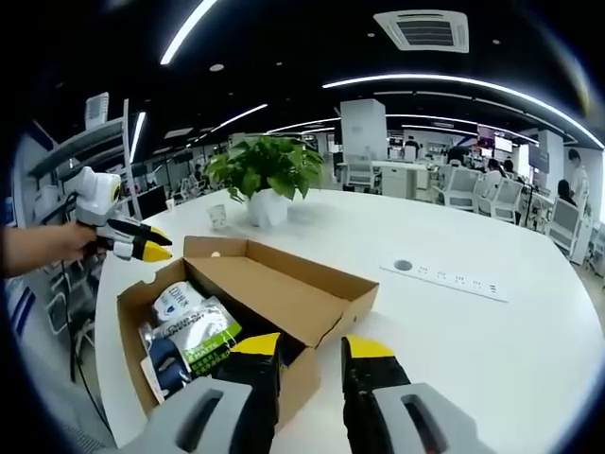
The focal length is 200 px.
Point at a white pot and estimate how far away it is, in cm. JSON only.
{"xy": [267, 207], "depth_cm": 61.9}
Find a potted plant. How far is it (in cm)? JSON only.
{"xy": [266, 170], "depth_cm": 54.3}
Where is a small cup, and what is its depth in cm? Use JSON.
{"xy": [217, 213], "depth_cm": 66.1}
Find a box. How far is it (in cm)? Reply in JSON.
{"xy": [274, 290], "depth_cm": 27.2}
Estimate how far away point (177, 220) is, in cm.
89.2
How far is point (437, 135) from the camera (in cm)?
473.6
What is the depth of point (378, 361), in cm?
7.4
